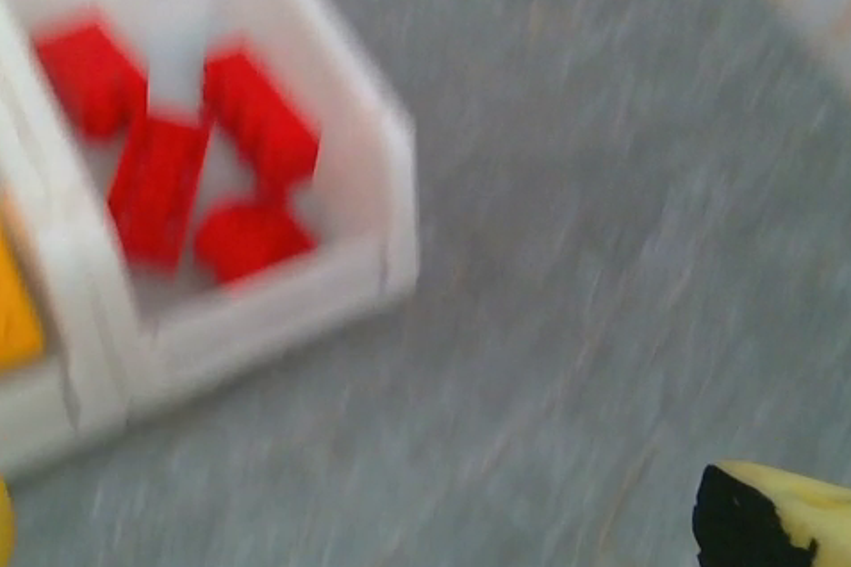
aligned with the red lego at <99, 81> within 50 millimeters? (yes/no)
No.

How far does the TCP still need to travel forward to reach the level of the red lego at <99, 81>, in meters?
0.209 meters ahead.

